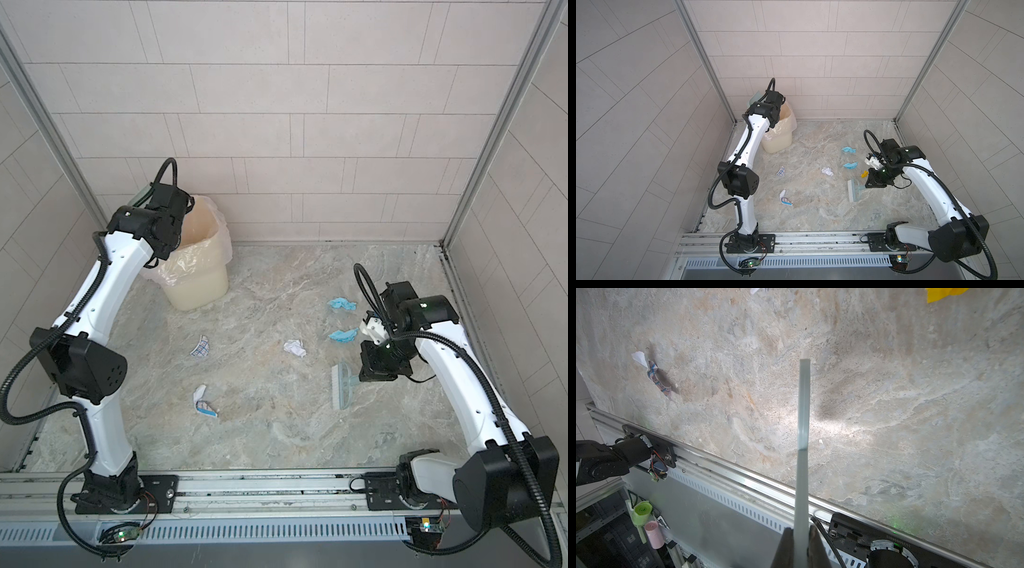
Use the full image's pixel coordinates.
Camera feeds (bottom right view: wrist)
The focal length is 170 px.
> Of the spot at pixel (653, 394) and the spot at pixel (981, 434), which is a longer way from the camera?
spot at pixel (653, 394)
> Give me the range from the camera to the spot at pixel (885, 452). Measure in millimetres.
225
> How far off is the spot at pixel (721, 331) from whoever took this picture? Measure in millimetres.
261
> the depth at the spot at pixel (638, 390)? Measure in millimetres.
403
